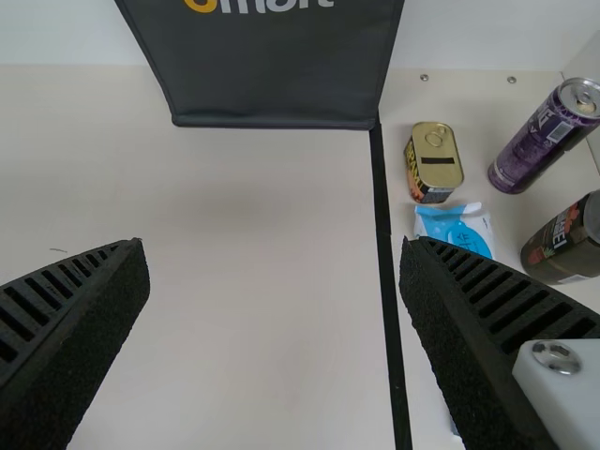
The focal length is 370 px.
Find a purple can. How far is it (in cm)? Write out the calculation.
Location: (567, 116)
Edge pixels: (530, 118), (564, 152)
Size in pixels = sqrt((564 - 530)**2 + (152 - 118)**2) = 48 px
Actual size ~ 5.2 cm
Depth = focal length * actual size / size in pixels = 370 * 5.2 / 48 = 40.1 cm
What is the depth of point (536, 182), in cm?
50.9
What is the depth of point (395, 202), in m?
0.492
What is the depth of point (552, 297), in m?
0.078
